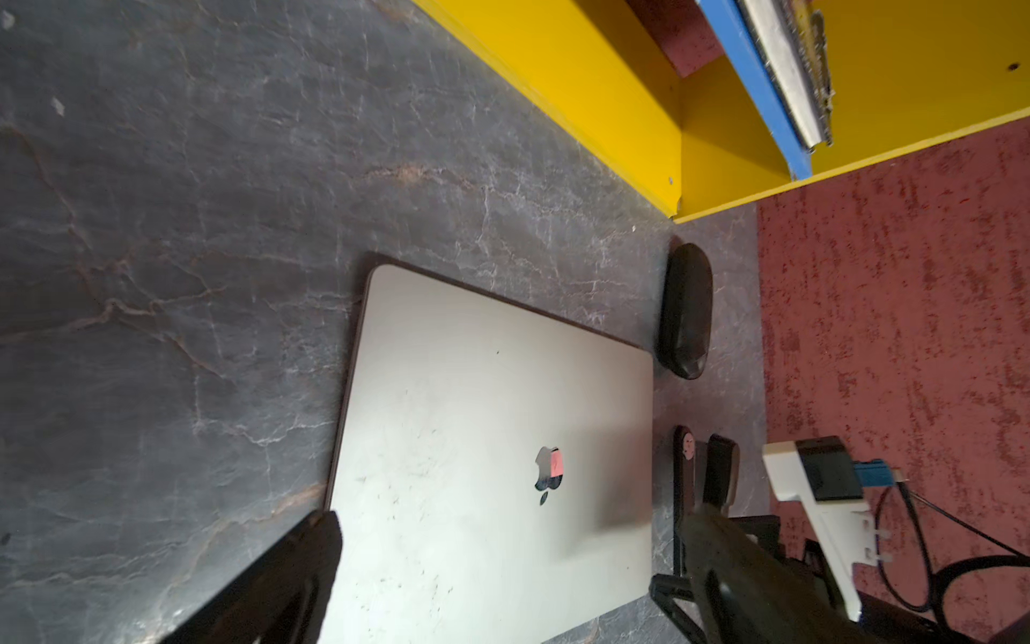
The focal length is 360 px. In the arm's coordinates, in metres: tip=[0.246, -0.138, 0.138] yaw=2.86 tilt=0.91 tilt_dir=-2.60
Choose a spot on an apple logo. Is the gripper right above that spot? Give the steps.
Apple logo: at (549, 457)
Going straight down, the gripper lands at: (353, 453)
Offset right in the picture: about 0.143 m
Offset up in the picture: about -0.020 m
Picture right, in the arm's axes = (cos(yaw), sin(yaw)) = (cos(2.86), sin(2.86)) = (-0.961, 0.278)
Picture up, in the arm's axes = (-sin(yaw), cos(yaw)) = (-0.278, -0.961)
Move = offset right * picture right + offset up * picture up = 0.143 * (-0.961, 0.278) + (-0.020) * (-0.278, -0.961) = (-0.132, 0.059) m
Target = tip + move = (0.246, -0.138) + (-0.132, 0.059) = (0.114, -0.079) m
Length of the move = sqrt((-0.132)^2 + 0.059^2) = 0.145 m
Lined up (within 0.02 m)? 0.145 >= 0.02, so no
